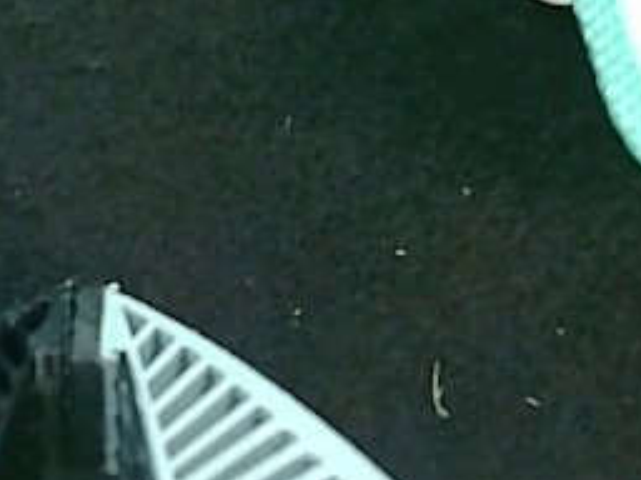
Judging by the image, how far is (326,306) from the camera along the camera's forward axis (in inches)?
5.93

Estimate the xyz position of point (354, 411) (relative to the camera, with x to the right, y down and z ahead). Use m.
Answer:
(0.004, 0.022, 0.150)

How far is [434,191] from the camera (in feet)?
0.50

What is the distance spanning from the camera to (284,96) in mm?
152

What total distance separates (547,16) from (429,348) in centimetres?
4.6

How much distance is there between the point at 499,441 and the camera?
0.15m

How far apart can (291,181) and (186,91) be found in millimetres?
19

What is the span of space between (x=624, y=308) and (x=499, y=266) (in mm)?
16

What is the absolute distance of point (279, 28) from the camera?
0.15m

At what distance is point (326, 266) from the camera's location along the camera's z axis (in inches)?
5.94

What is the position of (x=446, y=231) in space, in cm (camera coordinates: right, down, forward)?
(1.6, -0.1, 15.1)

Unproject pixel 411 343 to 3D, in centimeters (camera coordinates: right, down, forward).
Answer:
(1.2, 1.3, 15.0)

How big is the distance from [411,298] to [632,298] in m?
0.03

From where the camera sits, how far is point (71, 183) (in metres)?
0.15

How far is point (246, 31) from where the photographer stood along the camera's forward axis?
0.15 m

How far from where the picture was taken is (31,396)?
0.12 meters

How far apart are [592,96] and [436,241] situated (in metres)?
0.03
